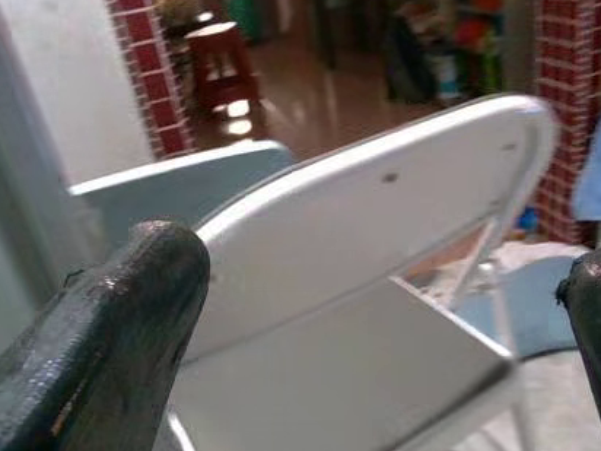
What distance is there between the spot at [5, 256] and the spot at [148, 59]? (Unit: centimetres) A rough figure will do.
Close to 74 centimetres.
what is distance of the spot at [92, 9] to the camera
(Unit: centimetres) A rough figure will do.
It's about 100 centimetres away.
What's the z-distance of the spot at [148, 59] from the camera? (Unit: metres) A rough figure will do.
1.04 metres.
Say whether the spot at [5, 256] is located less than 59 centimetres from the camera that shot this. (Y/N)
Y.
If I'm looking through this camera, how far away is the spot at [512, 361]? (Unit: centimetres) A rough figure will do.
The camera is 71 centimetres from the spot at [512, 361].
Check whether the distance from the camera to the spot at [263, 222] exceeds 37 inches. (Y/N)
N.
